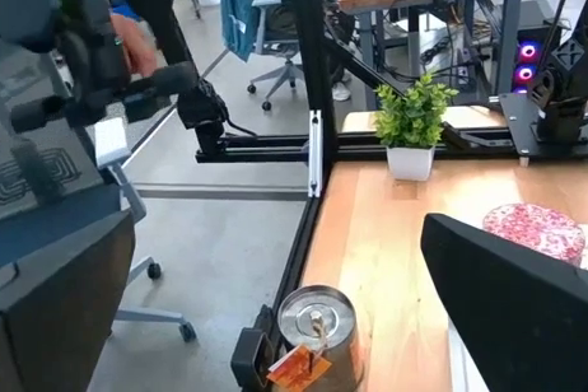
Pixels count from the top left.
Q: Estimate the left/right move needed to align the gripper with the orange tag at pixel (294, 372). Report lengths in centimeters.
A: Right 3.5 cm.
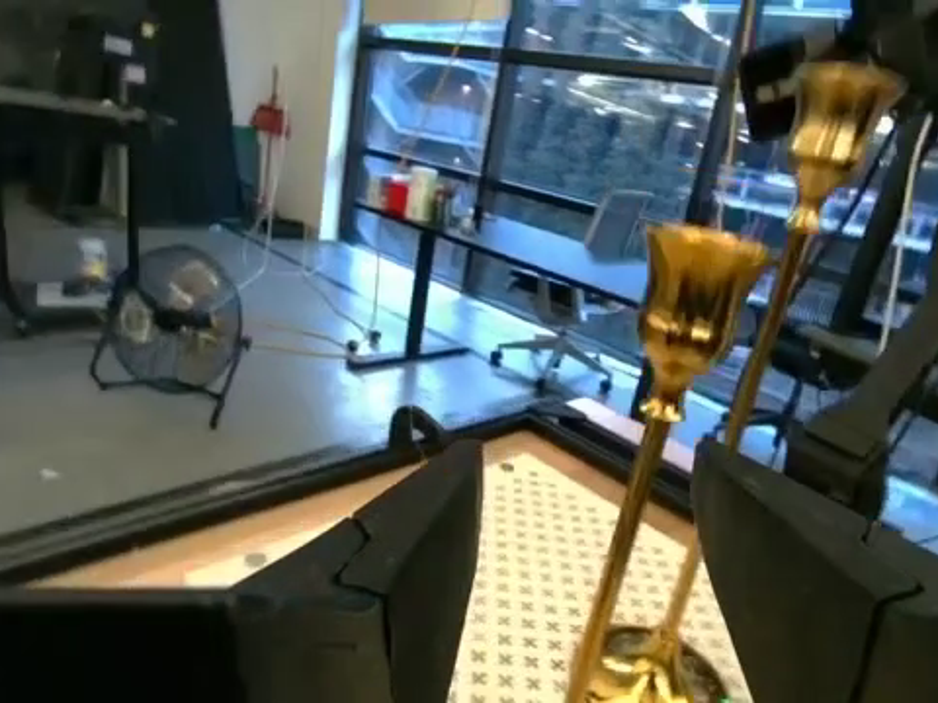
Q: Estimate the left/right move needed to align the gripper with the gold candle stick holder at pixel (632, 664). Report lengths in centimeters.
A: Right 3.2 cm.
